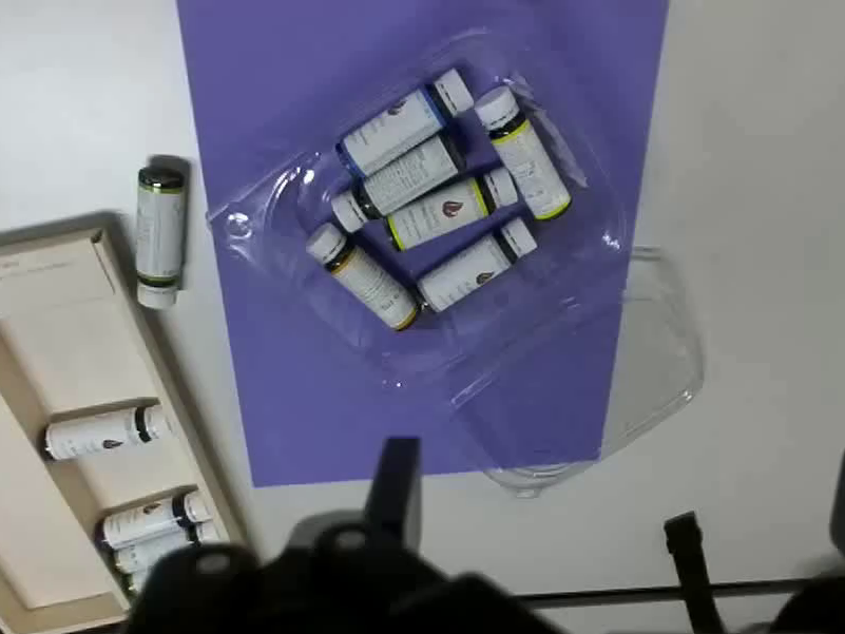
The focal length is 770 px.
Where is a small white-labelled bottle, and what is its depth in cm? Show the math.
Location: (462, 204)
Opposite edges: (390, 233), (512, 182)
Span in pixels = √((512 − 390)² + (233 − 182)²) = 132 px
Real span ≈ 7.7 cm
Depth = focal length × real span ÷ span in pixels = 770 × 7.7 ÷ 132 = 44.9 cm
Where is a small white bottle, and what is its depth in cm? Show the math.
Location: (96, 434)
Opposite edges: (40, 445), (167, 419)
Span in pixels = √((167 − 40)² + (445 − 419)²) = 130 px
Real span ≈ 8.1 cm
Depth = focal length × real span ÷ span in pixels = 770 × 8.1 ÷ 130 = 48.0 cm
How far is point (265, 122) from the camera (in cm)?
42.8
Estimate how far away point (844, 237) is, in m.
0.521
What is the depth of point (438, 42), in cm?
41.6
